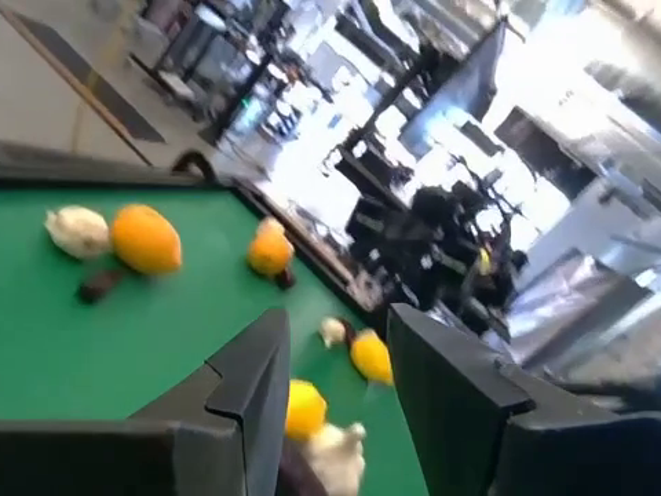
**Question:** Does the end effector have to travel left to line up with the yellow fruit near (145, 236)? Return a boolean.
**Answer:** True

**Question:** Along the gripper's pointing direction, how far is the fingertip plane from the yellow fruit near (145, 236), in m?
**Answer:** Approx. 0.301 meters.

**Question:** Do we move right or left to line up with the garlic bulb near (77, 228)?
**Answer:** Left.

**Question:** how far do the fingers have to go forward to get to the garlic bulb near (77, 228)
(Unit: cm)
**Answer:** Approx. 26.6 centimeters.

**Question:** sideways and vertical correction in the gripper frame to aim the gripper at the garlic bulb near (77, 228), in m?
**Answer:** Left by 0.196 meters, then down by 0.054 meters.

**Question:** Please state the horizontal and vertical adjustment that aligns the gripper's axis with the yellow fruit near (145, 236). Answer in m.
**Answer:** Left by 0.151 meters, then down by 0.073 meters.

